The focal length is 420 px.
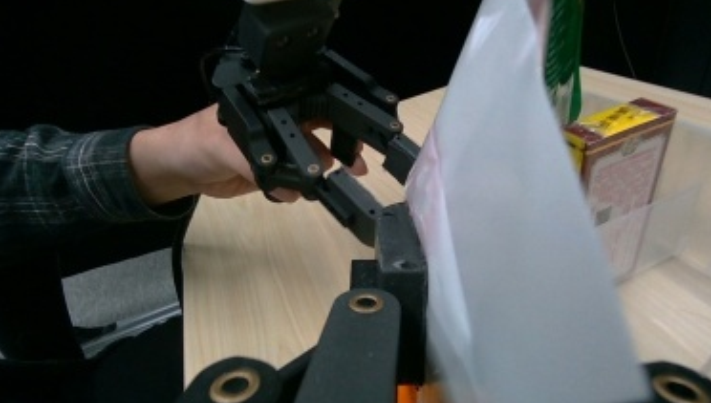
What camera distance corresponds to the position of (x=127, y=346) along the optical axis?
1.379 ft

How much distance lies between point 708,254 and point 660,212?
0.055 meters

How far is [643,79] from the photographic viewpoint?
131.3 centimetres

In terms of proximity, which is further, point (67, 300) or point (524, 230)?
point (67, 300)

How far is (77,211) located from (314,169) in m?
0.239

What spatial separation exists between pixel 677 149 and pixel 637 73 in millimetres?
1324

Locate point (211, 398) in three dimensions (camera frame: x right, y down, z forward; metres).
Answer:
(-0.019, 0.026, 0.055)

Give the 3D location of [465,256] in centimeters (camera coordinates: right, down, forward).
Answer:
(1.9, 1.0, 7.3)

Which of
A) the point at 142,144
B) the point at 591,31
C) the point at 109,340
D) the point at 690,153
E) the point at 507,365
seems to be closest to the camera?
the point at 507,365

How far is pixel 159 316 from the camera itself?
50.44 inches

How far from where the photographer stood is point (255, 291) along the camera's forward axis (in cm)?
35.3

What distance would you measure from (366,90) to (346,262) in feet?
0.534

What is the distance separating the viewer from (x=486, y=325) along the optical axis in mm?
66

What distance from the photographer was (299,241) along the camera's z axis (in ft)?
1.305

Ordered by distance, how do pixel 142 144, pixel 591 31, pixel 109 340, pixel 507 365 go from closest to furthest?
pixel 507 365 < pixel 142 144 < pixel 109 340 < pixel 591 31

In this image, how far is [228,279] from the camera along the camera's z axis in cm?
37.1

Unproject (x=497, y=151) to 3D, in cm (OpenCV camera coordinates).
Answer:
(2.4, -0.8, 6.9)

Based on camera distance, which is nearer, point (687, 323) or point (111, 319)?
point (687, 323)

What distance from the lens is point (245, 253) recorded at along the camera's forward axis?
0.400 metres

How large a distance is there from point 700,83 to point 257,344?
1.457 meters

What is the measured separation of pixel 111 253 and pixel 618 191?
4.734ft

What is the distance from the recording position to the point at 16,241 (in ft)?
1.160
